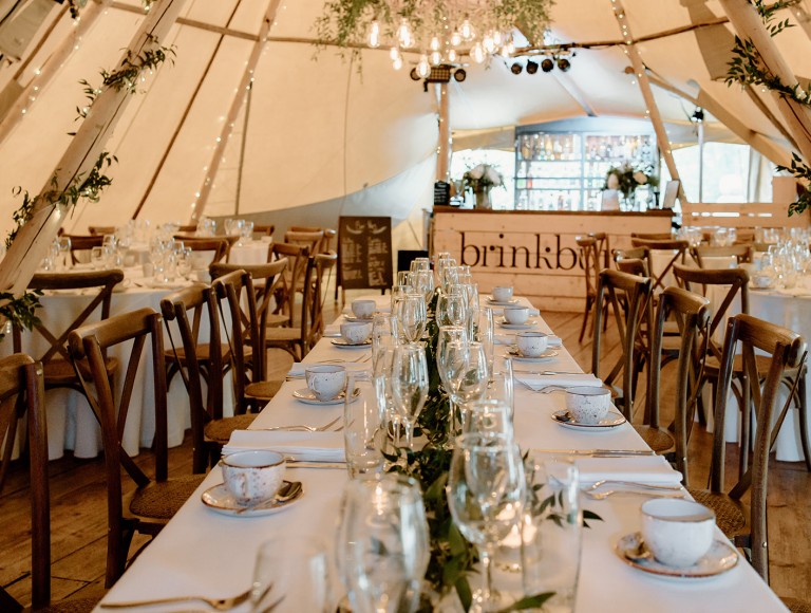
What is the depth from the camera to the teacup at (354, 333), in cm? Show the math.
Opposite edges: (340, 332), (372, 332)
Physical size across the view ≈ 10.8 cm
Size in the image = 372 − 340 = 32 px
Focal length ≈ 910 px
Depth = focal length × physical size ÷ size in the image = 910 × 10.8 ÷ 32 = 307.1 cm
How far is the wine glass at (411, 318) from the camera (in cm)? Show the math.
Opposite edges: (412, 293), (413, 342)
Physical size across the view ≈ 13.1 cm
Size in the image = √((413 − 412)² + (342 − 293)²) = 49 px
Depth = focal length × physical size ÷ size in the image = 910 × 13.1 ÷ 49 = 243.3 cm
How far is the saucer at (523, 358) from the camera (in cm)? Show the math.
Opposite edges: (505, 356), (558, 353)
Physical size across the view ≈ 16.6 cm
Size in the image = √((558 − 505)² + (356 − 353)²) = 53 px
Depth = focal length × physical size ÷ size in the image = 910 × 16.6 ÷ 53 = 285.0 cm
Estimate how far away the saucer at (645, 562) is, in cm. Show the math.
Opposite edges: (615, 551), (738, 560)
Physical size across the view ≈ 17.0 cm
Size in the image = √((738 − 615)² + (560 − 551)²) = 123 px
Depth = focal length × physical size ÷ size in the image = 910 × 17.0 ÷ 123 = 125.8 cm
